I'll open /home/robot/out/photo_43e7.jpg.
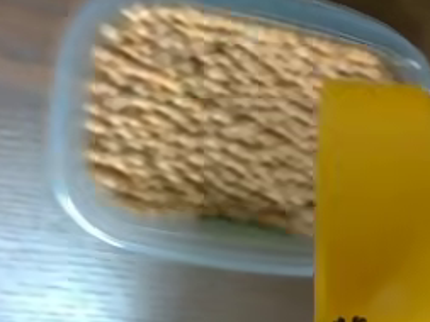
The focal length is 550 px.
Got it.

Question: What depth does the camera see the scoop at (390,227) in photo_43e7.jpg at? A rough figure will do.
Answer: About 4 inches

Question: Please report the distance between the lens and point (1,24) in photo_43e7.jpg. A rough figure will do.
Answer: About 11 inches

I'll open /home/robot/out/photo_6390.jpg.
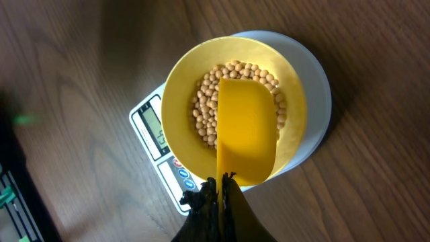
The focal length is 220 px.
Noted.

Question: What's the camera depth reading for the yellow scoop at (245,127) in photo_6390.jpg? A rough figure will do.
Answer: About 4 inches

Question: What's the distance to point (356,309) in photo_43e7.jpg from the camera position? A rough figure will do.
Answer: About 4 inches

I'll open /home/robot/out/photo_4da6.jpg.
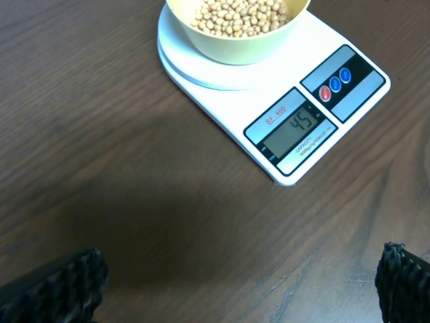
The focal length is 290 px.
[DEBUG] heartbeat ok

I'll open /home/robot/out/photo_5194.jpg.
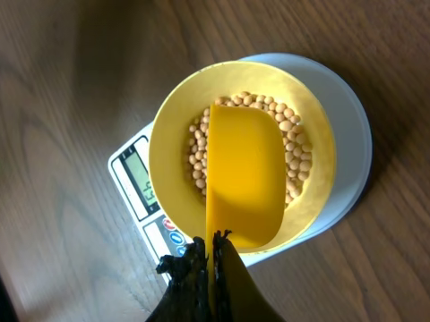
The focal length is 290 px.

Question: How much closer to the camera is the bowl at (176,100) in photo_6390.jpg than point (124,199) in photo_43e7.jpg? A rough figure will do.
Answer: 2 inches

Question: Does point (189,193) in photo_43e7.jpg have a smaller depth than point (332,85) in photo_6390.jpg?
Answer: No

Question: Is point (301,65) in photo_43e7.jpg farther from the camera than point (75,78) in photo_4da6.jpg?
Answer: No

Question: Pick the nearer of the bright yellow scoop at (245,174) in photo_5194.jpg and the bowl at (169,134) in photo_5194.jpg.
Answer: The bright yellow scoop

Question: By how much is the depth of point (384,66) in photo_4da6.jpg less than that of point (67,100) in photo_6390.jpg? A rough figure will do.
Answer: 2 inches

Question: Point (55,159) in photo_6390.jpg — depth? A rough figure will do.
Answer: About 14 inches

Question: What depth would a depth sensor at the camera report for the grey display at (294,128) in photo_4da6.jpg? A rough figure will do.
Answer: About 10 inches

